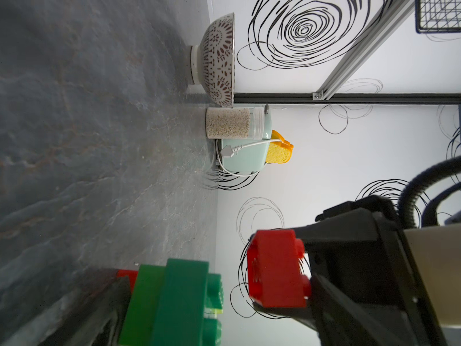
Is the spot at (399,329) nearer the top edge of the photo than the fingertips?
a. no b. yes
a. no

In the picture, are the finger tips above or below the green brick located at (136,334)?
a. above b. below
a. above

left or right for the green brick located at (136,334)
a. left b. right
a. left

